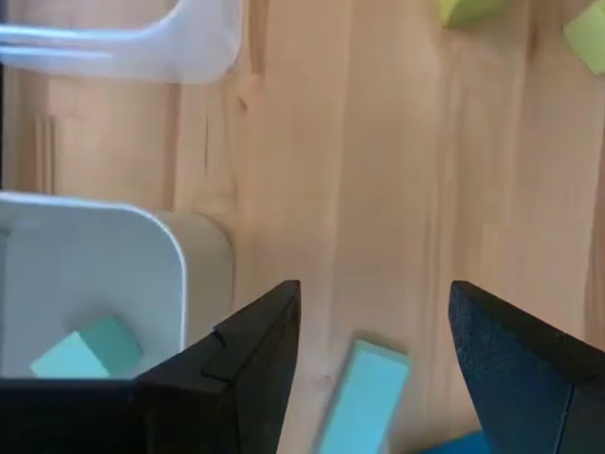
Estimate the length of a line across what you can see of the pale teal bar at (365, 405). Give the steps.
Real size ≈ 3.2 cm
Endpoints: (334, 394), (393, 416)
Size in pixels = sqrt((393 - 334)^2 + (416 - 394)^2) = 63 px
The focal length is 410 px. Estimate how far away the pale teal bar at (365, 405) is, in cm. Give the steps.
Distance from the camera = focal length * real size / size in pixels = 410 * 3.2 / 63 = 20.8 cm
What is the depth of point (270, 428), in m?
0.076
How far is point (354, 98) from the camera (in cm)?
20.3
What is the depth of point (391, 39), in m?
0.201
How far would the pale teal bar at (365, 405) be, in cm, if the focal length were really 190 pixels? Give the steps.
Distance from the camera = focal length * real size / size in pixels = 190 * 3.2 / 63 = 9.7 cm
